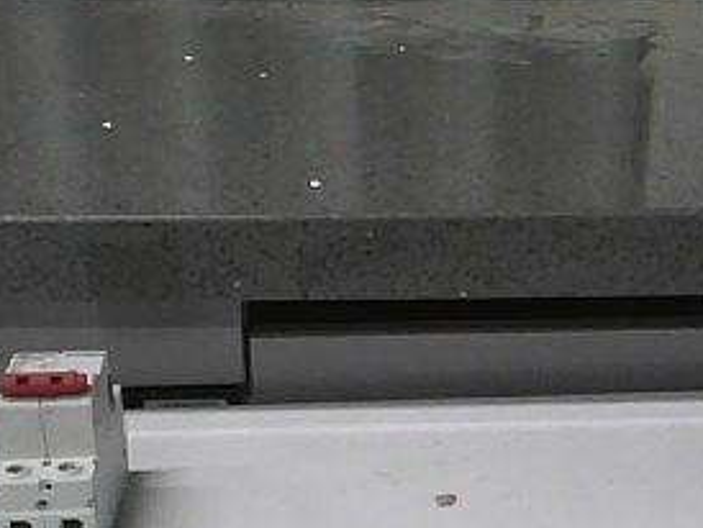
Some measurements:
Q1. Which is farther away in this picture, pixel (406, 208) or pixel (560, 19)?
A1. pixel (560, 19)

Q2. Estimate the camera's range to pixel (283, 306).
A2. around 0.593 metres

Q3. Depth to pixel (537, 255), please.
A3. around 0.553 metres

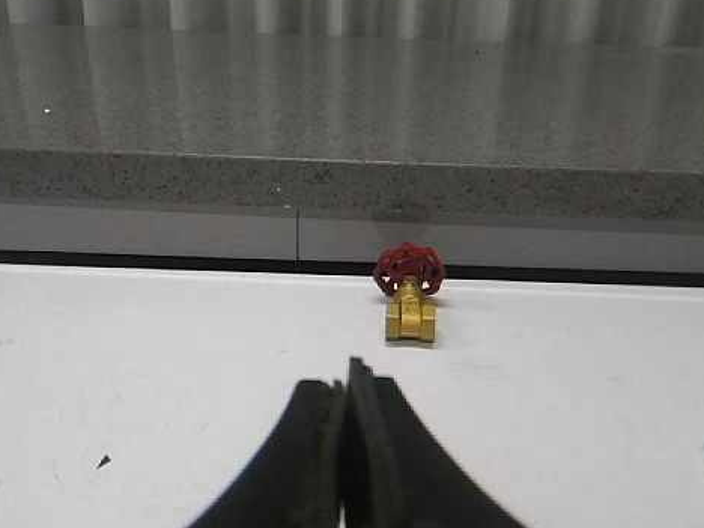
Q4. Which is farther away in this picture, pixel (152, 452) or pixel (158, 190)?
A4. pixel (158, 190)

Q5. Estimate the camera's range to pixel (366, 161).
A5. around 0.546 metres

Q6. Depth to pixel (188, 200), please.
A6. around 0.567 metres

